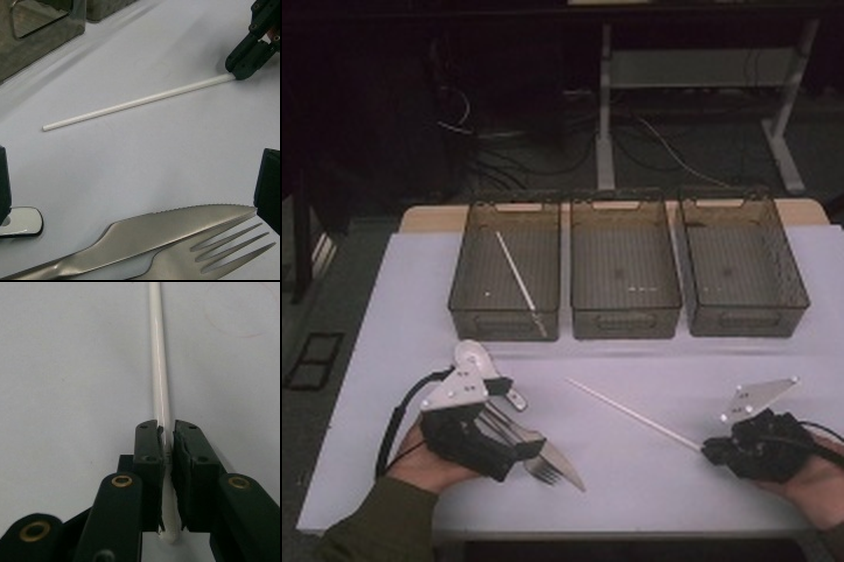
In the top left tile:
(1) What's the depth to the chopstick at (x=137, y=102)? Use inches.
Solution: 9.1in
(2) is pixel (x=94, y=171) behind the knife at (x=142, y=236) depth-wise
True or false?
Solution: true
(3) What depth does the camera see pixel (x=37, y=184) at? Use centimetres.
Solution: 15.4cm
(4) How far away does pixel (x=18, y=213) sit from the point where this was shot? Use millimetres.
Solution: 139mm
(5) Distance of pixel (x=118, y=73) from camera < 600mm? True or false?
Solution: true
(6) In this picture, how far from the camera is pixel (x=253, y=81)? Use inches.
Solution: 11.7in
